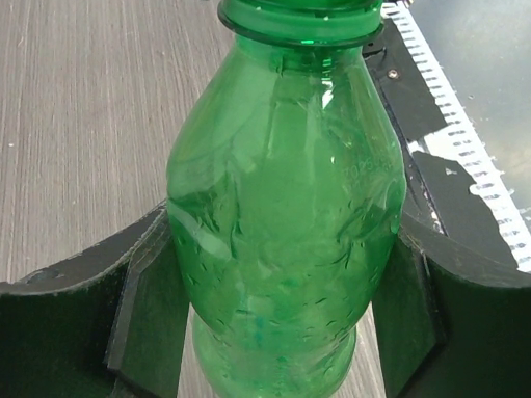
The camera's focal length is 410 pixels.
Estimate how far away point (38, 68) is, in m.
0.414
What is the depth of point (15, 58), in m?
0.420
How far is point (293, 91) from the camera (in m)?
0.083
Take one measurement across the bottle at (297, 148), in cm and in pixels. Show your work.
Real size ≈ 5.6 cm
Edges: (173, 148), (399, 148)
Size in pixels = 399 - 173 = 226 px
